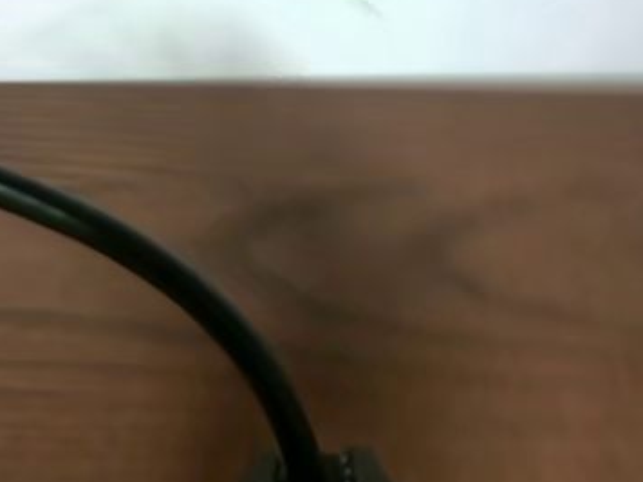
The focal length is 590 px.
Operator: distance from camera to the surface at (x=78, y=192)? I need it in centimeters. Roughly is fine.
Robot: 27cm from the camera.
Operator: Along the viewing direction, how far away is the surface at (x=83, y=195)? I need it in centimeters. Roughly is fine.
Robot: It's about 27cm away.
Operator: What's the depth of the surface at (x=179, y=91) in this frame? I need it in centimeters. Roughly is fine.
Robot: 30cm or so.
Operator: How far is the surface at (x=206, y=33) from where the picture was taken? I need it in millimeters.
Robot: Close to 278mm.
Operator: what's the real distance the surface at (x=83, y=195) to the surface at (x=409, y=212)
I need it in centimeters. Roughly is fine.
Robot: approx 15cm
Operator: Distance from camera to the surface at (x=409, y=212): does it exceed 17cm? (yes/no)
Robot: Yes.
